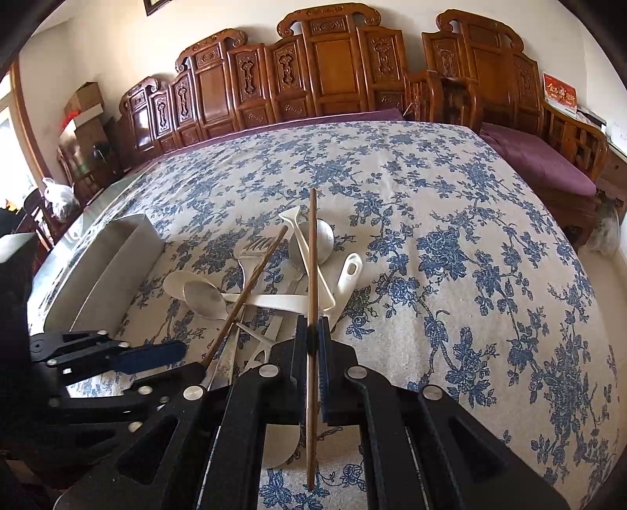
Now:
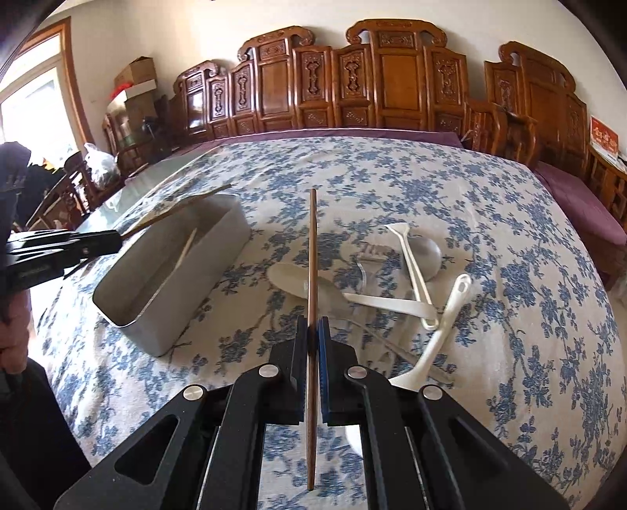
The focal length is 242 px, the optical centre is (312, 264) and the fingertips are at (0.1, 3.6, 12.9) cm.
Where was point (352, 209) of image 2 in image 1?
[255, 204]
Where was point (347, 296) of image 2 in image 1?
[225, 296]
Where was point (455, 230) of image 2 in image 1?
[364, 205]
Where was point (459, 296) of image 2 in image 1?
[349, 280]
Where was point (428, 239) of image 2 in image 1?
[320, 221]
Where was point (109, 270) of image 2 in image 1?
[55, 299]
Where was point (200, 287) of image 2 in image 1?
[118, 304]
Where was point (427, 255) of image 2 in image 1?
[317, 238]
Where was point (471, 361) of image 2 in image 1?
[366, 356]
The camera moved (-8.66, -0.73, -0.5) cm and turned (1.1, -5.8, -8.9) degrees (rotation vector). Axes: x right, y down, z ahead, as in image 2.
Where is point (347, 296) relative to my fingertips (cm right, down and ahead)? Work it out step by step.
In image 1: (225, 296)
Lens distortion: small
Corrected for the turn = (225, 296) rotated by (-1.1, 5.8, 8.9) degrees = (247, 288)
Parallax in x = 247 - 347 = -100 px
Pixels from centre = 247 - 312 = -65 px
Depth = (focal length · move right - pixels from centre · move ahead) / parallax = (242 · (-8.66) - (-65) · (-0.5)) / (-100) = (-2095.72 - 32.5) / (-100) = -2128.22 / (-100) = 21.3 cm
Right of the camera = (x - centre x) · depth / focal length = (347 - 312) · 21.3 / 242 = 3.1 cm
Down from the camera = (y - centre y) · depth / focal length = (296 - 264) · 21.3 / 242 = 2.8 cm
From the fingertips = (right, down, depth) - fingertips = (3.1, 2.8, 21.3) - (0.1, 3.6, 12.9) = (3.0, -0.8, 8.4) cm
Is that point where the fingertips would close? no
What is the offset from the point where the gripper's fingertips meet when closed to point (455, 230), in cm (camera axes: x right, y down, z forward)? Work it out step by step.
In image 1: (364, 205)
Lens distortion: too large to triangulate
Depth ≈ 26.4 cm
Right of the camera ≈ 18.1 cm
Down from the camera ≈ -4.4 cm
From the fingertips = (right, down, depth) - fingertips = (18.1, -4.4, 26.4) - (0.1, 3.6, 12.9) = (18.0, -8.0, 13.5) cm
Is that point where the fingertips would close? no
